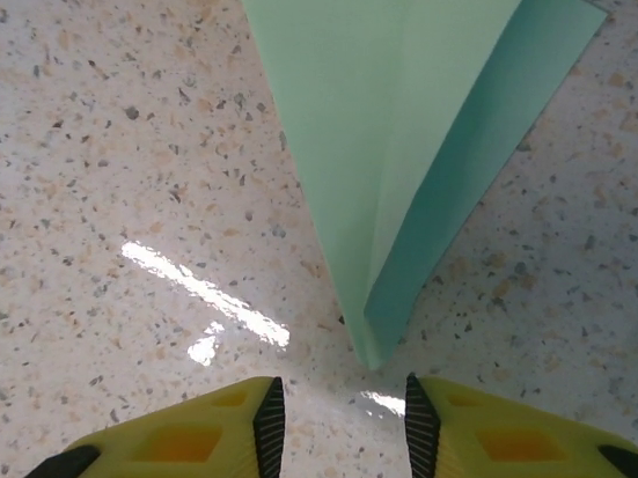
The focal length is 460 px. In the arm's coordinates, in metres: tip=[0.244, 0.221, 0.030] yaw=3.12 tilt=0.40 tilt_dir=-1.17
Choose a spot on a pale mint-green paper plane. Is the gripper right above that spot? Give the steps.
Pale mint-green paper plane: pixel (415, 61)
Going straight down, the gripper lands at: (360, 359)
Error right in the image ≈ 0.013 m
Error up in the image ≈ 0.071 m
Image right, in the arm's axes = (cos(yaw), sin(yaw)) = (cos(3.12), sin(3.12)) = (-1.000, 0.022)
Image up, in the arm's axes = (-sin(yaw), cos(yaw)) = (-0.022, -1.000)
Move = error right · image right + error up · image up = 0.013 · (-1.000, 0.022) + 0.071 · (-0.022, -1.000) = (-0.015, -0.071) m
Goal = tip + move = (0.244, 0.221) + (-0.015, -0.071) = (0.229, 0.150) m
Distance to move = √((-0.015)² + (-0.071)²) = 0.073 m
Lined up (within 0.02 m)? 0.073 ≥ 0.02, so no
